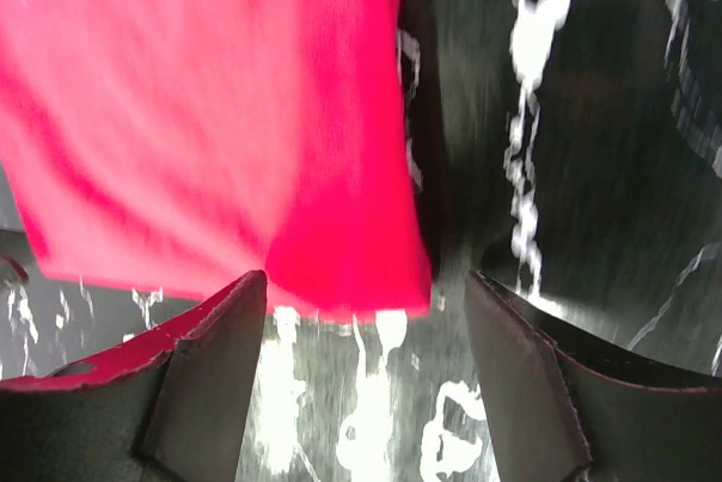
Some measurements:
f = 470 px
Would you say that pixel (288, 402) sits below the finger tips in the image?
Yes.
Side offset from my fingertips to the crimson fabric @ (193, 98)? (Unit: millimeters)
Best guess: 57 mm left.
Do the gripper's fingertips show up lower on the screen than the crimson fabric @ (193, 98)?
Yes.
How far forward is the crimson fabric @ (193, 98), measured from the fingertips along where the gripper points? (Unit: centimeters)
5.0 cm along the approach axis.
